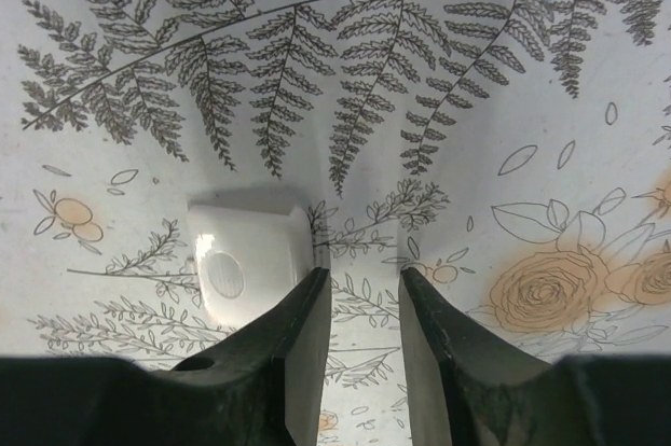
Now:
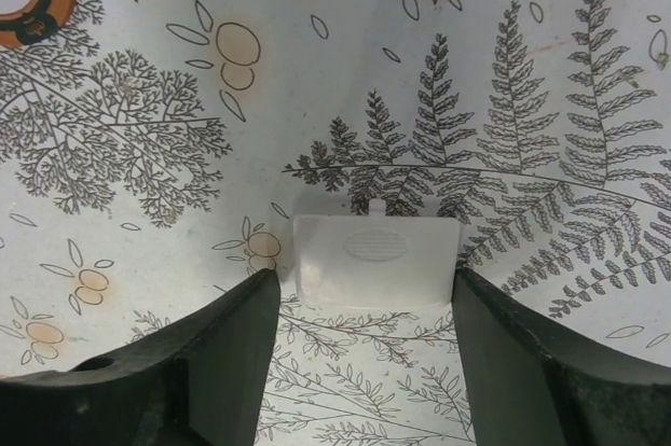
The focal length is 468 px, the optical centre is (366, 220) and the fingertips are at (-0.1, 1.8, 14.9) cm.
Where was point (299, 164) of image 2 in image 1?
[30, 113]
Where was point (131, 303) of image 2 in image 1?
[18, 313]
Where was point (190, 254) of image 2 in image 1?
[23, 248]
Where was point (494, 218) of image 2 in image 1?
[259, 84]
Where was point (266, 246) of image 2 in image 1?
[74, 213]
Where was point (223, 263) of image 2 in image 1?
[56, 245]
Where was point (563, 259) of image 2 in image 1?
[373, 99]
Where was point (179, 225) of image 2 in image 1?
out of view
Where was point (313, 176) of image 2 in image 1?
[53, 120]
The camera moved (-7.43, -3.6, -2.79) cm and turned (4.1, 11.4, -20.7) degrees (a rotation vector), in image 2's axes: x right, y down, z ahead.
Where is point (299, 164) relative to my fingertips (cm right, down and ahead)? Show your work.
Same point in image 1: (30, 113)
Lens distortion: small
With the camera's turn undone = (30, 113) rotated by (-4.1, -11.4, 20.7) degrees = (-55, -14)
Parallax in x = -55 - 299 = -354 px
Pixels from centre = -55 - 366 = -421 px
Depth = (focal length * move right - pixels from centre * move ahead) / parallax = (468 * (-7.43) - (-421) * (-2.79)) / (-354) = (-3477.24 - 1174.59) / (-354) = -4651.83 / (-354) = 13.1 cm
Right of the camera = (x - centre x) * depth / focal length = (299 - 366) * 13.1 / 468 = -1.9 cm
Down from the camera = (y - centre y) * depth / focal length = (164 - 220) * 13.1 / 468 = -1.6 cm
Offset = (right, down, depth) - fingertips = (-1.9, -1.6, 13.1) - (-0.1, 1.8, 14.9) = (-1.8, -3.4, -1.8) cm
Would the fingertips close on that exact spot? no
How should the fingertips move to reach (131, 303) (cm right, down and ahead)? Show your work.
Same point in image 1: (18, 313)
Lens distortion: small
With the camera's turn undone = (18, 313) rotated by (-4.1, -11.4, 20.7) degrees = (-177, 194)
Parallax in x = -177 - 131 = -308 px
Pixels from centre = -177 - 366 = -543 px
Depth = (focal length * move right - pixels from centre * move ahead) / parallax = (468 * (-7.43) - (-543) * (-2.79)) / (-308) = (-3477.24 - 1514.97) / (-308) = -4992.21 / (-308) = 16.2 cm
Right of the camera = (x - centre x) * depth / focal length = (131 - 366) * 16.2 / 468 = -8.1 cm
Down from the camera = (y - centre y) * depth / focal length = (303 - 220) * 16.2 / 468 = 2.9 cm
Offset = (right, down, depth) - fingertips = (-8.1, 2.9, 16.2) - (-0.1, 1.8, 14.9) = (-8.0, 1.1, 1.3) cm
Would the fingertips close on that exact spot? no
